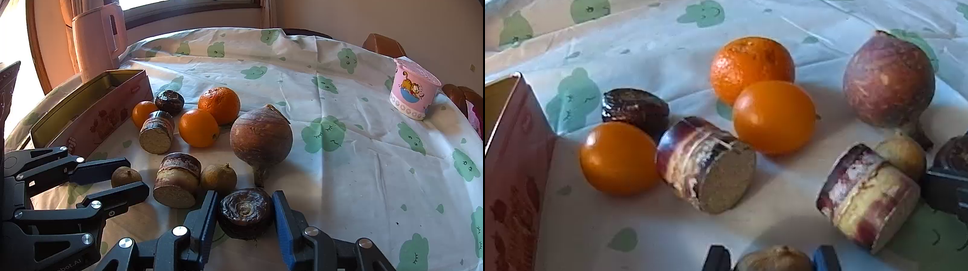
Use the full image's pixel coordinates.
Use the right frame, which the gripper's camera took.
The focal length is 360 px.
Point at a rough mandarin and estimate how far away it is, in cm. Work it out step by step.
Location: (751, 67)
Edge pixels: (710, 82), (788, 51)
Span in pixels = √((788 - 710)² + (82 - 51)²) = 84 px
True span ≈ 4.5 cm
Distance = focal length × true span / span in pixels = 360 × 4.5 / 84 = 19.3 cm
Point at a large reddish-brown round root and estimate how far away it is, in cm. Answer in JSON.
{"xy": [889, 87], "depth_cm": 15.4}
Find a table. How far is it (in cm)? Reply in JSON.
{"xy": [722, 11], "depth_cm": 30.6}
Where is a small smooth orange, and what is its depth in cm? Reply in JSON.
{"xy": [619, 158], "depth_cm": 14.6}
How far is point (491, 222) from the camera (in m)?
0.109
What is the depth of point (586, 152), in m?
0.145
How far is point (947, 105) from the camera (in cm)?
19.4
